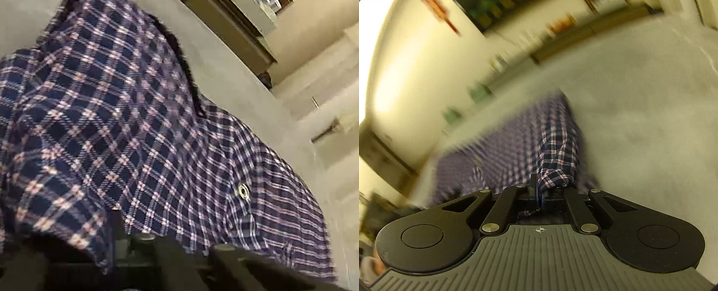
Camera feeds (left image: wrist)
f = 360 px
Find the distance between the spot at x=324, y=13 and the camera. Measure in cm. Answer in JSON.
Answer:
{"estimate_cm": 190.2}
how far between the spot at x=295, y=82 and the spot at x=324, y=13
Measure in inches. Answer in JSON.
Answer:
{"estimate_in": 18.1}
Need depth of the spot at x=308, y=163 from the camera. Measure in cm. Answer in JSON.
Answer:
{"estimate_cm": 76.5}
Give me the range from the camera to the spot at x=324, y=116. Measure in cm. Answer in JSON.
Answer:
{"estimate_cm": 190.5}
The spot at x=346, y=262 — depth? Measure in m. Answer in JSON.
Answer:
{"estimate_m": 0.637}
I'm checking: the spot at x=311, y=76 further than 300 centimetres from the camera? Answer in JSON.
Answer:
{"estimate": false}
